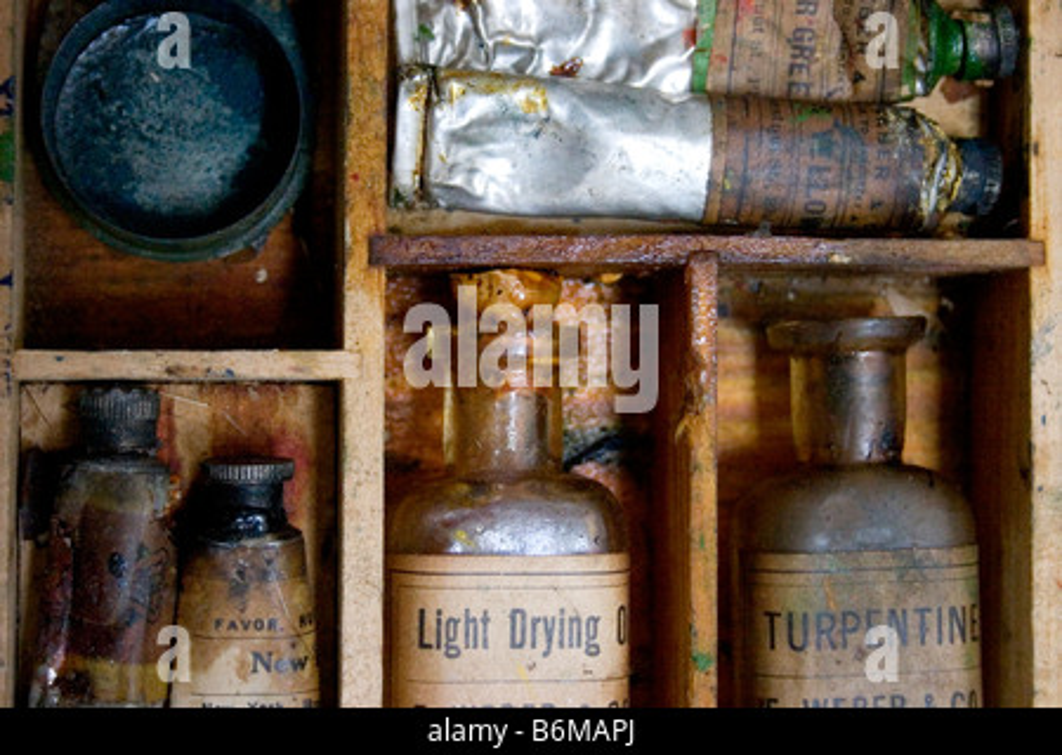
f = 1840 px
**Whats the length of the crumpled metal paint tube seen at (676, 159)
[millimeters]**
109

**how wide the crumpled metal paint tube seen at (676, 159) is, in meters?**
0.021

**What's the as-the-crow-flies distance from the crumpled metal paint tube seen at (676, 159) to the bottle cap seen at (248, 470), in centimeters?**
9.4

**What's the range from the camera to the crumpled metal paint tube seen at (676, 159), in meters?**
0.332

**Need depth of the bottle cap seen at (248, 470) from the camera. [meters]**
0.316

